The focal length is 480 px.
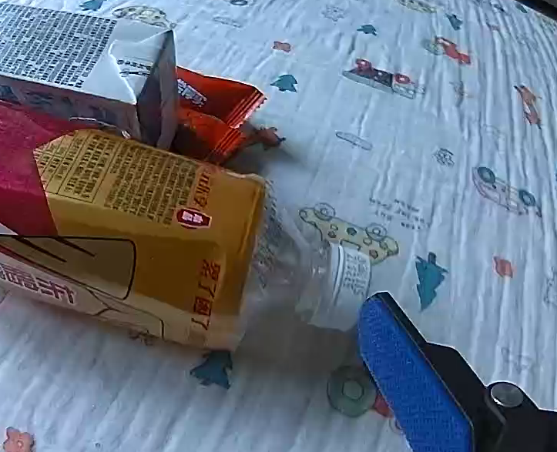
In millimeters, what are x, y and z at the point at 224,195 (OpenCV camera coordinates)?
(-17, -9, 148)

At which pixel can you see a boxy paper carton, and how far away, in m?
[57, 63], 0.158 m

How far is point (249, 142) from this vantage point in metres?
0.254

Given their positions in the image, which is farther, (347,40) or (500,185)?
(347,40)

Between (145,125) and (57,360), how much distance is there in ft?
0.324

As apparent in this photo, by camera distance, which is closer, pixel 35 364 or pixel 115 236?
pixel 115 236

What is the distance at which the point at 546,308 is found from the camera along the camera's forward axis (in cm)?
22.6

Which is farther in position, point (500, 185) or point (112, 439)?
point (500, 185)

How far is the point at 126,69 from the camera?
15.9 centimetres

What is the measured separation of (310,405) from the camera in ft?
0.586

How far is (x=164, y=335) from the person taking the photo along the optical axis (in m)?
0.160

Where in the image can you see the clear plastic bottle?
(88, 228)

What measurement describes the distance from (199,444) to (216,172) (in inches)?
3.91

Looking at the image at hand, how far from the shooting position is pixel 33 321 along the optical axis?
17.3 cm

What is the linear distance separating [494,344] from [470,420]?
0.506 ft

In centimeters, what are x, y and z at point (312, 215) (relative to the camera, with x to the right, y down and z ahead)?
(1.7, -0.5, 23.3)

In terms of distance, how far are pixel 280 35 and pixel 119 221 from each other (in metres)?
0.234

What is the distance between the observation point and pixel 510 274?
0.769ft

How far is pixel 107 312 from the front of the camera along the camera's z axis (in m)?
0.154
